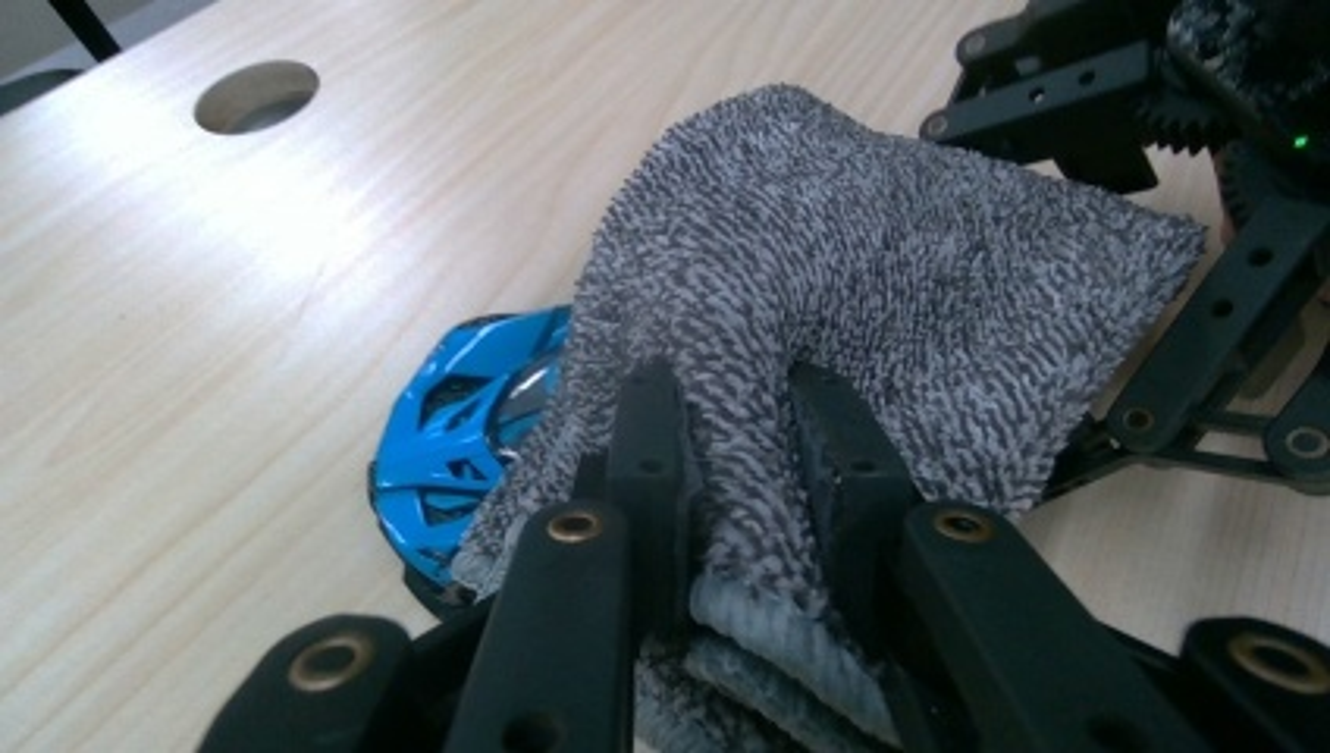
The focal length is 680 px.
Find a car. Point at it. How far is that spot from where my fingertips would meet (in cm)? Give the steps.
Where the fingertips would meet: pixel (723, 421), depth ≈ 11.4 cm
Car: pixel (462, 415), depth ≈ 16.1 cm
Ahead = object depth - fingertip depth = 16.1 - 11.4 = 4.7 cm
Right of the fingertips ≈ -5.8 cm
Down from the fingertips ≈ 0.2 cm
Total distance = sqrt(ahead^2 + right^2 + down^2) = sqrt(4.7^2 + (-5.8)^2 + 0.2^2) = 7.5 cm
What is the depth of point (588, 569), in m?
0.063
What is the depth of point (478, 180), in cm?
23.9
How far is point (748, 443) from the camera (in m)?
0.087
